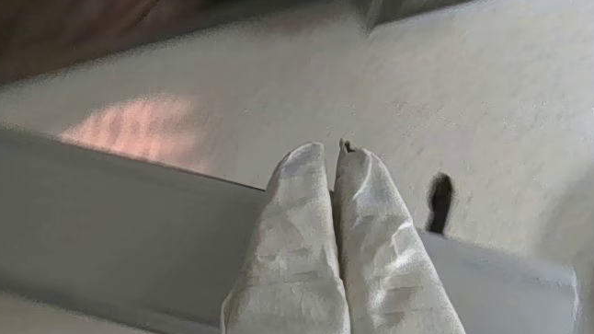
sensor-to-pixel [462, 0] distance (metres): 0.403
3D dist pixel [593, 27] to pixel [204, 134] (metres): 0.270
measured depth of pixel [274, 139] (metres): 0.393
